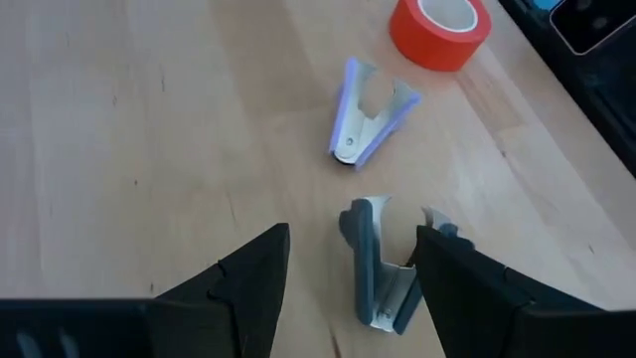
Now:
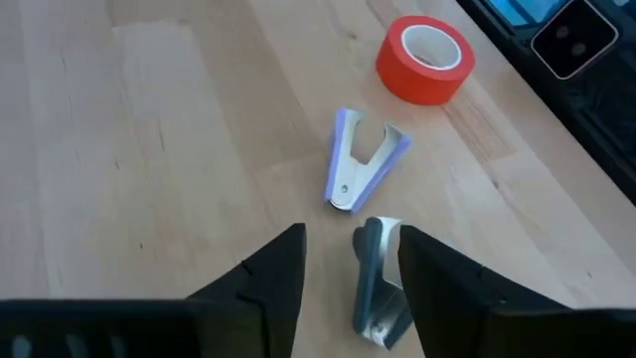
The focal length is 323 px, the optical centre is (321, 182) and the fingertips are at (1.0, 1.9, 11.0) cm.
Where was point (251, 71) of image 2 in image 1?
[260, 21]
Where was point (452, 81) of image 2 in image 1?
[466, 43]
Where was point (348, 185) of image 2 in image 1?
[353, 138]
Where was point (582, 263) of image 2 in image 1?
[585, 236]
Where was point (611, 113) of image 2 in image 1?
[625, 94]
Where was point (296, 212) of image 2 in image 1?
[298, 163]
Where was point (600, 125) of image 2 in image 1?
[613, 105]
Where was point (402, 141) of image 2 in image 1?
[411, 98]
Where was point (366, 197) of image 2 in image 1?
[371, 151]
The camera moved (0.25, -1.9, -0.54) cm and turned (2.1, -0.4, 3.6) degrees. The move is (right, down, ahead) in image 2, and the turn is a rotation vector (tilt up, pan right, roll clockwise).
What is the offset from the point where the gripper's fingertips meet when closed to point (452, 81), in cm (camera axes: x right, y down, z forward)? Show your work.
Match in image 1: (466, 43)
Lens distortion: small
Corrected for the turn = (466, 43) rotated by (-2.1, 0.4, -3.6) degrees = (458, 48)
Disparity in y = 48 - 81 = -33 px
Pixels from centre = 48 - 182 = -134 px
Depth = (focal length * move down - pixels from centre * move ahead) / disparity = (323 * (-1.9) - (-134) * (-0.54)) / (-33) = (-613.7 - 72.36) / (-33) = -686.06 / (-33) = 20.8 cm
Right of the camera = (x - centre x) * depth / focal length = (452 - 321) * 20.8 / 323 = 8.4 cm
Down from the camera = (y - centre y) * depth / focal length = (81 - 182) * 20.8 / 323 = -6.5 cm
From the fingertips = (right, down, depth) - fingertips = (8.4, -6.5, 20.8) - (1.0, 1.9, 11.0) = (7.4, -8.4, 9.8) cm
Between the fingers? no
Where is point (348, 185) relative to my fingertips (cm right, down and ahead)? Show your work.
Match in image 1: (353, 138)
Lens distortion: small
Corrected for the turn = (353, 138) rotated by (-2.1, 0.4, -3.6) degrees = (353, 148)
Disparity in y = 148 - 185 = -37 px
Pixels from centre = 148 - 182 = -34 px
Depth = (focal length * move down - pixels from centre * move ahead) / disparity = (323 * (-1.9) - (-34) * (-0.54)) / (-37) = (-613.7 - 18.36) / (-37) = -632.06 / (-37) = 17.1 cm
Right of the camera = (x - centre x) * depth / focal length = (348 - 321) * 17.1 / 323 = 1.4 cm
Down from the camera = (y - centre y) * depth / focal length = (185 - 182) * 17.1 / 323 = 0.2 cm
From the fingertips = (right, down, depth) - fingertips = (1.4, 0.2, 17.1) - (1.0, 1.9, 11.0) = (0.4, -1.7, 6.1) cm
Between the fingers? no
